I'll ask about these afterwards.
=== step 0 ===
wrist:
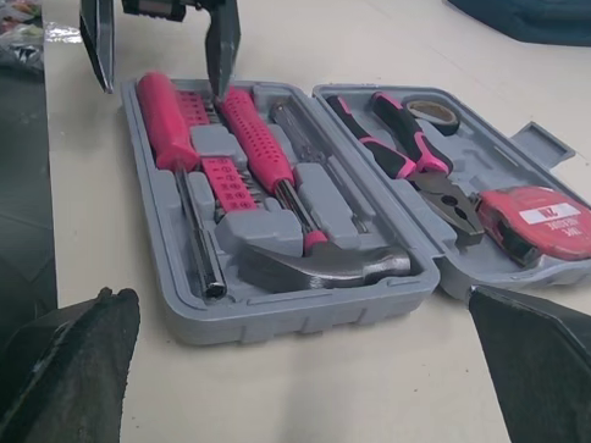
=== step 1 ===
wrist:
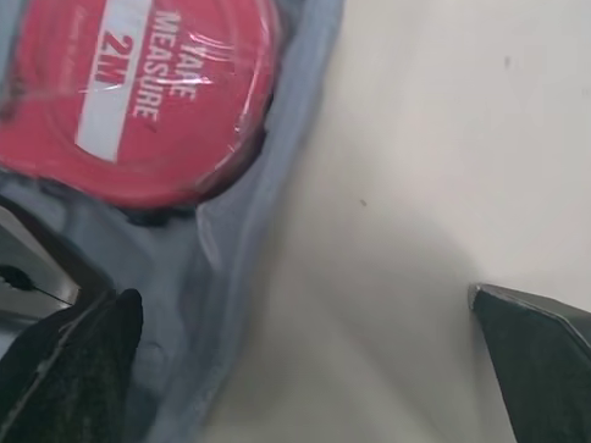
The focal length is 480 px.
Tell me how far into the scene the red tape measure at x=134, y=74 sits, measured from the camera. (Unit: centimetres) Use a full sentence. The red tape measure at x=134, y=74 appears at a camera distance of 8.6 centimetres.
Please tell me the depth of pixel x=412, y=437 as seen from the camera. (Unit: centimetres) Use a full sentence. From the viewpoint of this photo, pixel x=412, y=437 is 9.9 centimetres away.
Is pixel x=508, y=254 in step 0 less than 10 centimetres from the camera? no
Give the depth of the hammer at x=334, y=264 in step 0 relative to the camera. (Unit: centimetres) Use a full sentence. The depth at the hammer at x=334, y=264 in step 0 is 19.8 centimetres.
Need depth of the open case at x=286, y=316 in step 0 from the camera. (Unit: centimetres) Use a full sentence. Measured from the camera, the open case at x=286, y=316 in step 0 is 17.7 centimetres away.
